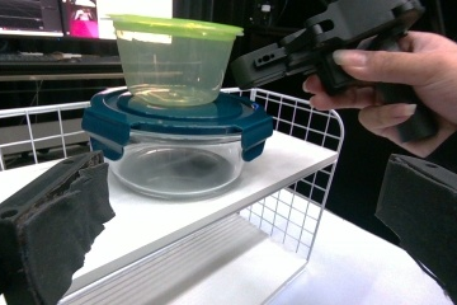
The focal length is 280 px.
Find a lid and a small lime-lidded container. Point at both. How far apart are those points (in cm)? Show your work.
Lid: at (232, 117), depth ≈ 21.1 cm
Small lime-lidded container: at (174, 50), depth ≈ 20.2 cm
Gap across the image ≈ 6.5 cm
Depth gap = 21.1 − 20.2 = 0.9 cm
Straight-line distance = √(gap across the image² + depth gap²) = √(6.5² + 0.9²) = 6.6 cm
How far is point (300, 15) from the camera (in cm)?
127.0
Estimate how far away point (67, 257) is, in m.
0.070
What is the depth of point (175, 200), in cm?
22.0
